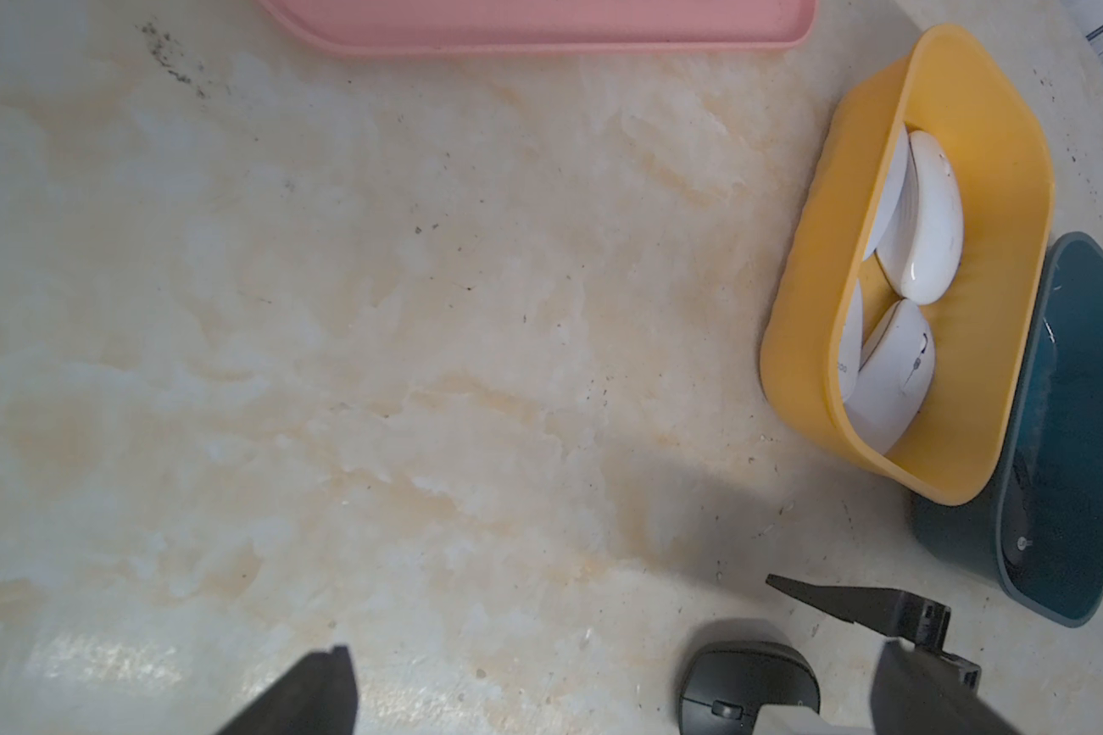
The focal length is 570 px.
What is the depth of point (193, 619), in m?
0.204
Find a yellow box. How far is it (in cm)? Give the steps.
Location: (943, 91)
Edges: (860, 463), (986, 52)
Size in the image = √((986 - 860)² + (463 - 52)²) = 430 px
True size ≈ 24.2 cm
Depth = focal length · true size / size in the image = 570 · 24.2 / 430 = 32.1 cm
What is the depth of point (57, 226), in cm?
18.7
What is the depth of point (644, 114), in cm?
29.8
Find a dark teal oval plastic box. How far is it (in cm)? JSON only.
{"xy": [1033, 533], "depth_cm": 45.0}
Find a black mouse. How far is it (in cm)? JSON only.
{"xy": [739, 674], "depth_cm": 30.6}
